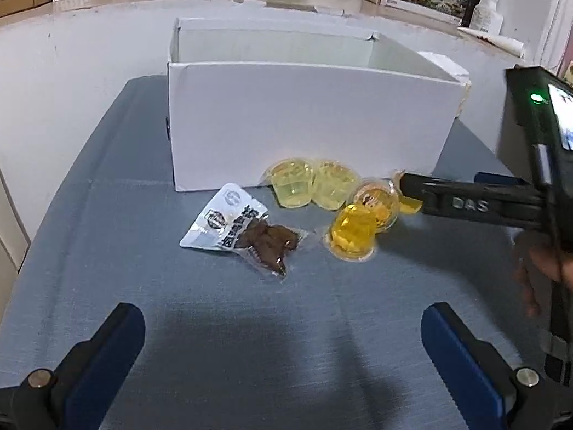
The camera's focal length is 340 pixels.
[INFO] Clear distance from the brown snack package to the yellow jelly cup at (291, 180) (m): 0.036
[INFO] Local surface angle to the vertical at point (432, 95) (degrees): 0
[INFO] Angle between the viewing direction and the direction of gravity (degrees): 48
